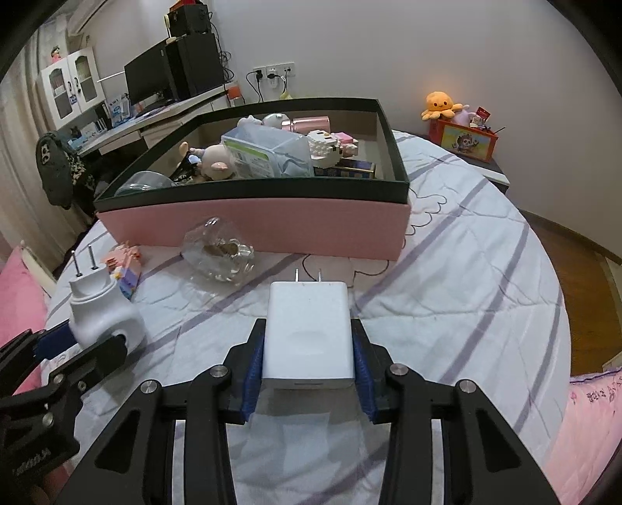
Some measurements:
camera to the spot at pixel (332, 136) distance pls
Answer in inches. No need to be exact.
7 inches
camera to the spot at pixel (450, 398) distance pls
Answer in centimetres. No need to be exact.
6 centimetres
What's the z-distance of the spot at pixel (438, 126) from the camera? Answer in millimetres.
832 millimetres
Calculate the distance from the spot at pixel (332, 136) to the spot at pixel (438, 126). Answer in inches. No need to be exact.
40 inches
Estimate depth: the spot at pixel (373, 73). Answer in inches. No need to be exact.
35 inches
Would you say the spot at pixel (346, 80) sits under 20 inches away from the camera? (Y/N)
N
